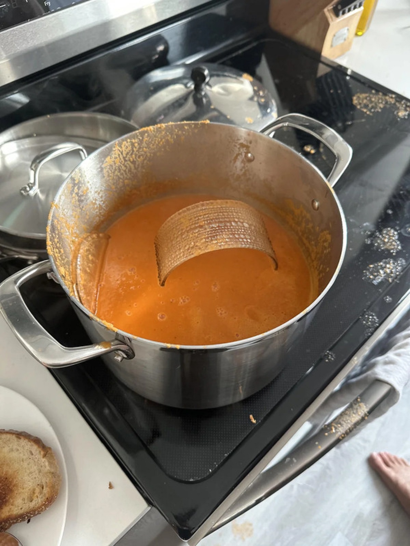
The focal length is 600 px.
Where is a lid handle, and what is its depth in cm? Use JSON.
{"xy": [44, 159], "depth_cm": 67.9}
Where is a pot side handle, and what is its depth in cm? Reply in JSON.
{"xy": [321, 135], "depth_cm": 67.2}
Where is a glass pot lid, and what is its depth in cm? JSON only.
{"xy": [199, 97], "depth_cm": 82.1}
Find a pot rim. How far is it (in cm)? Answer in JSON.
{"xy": [237, 342], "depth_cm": 48.4}
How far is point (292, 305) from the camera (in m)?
0.67
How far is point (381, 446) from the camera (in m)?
1.11
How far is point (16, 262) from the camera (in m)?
0.70
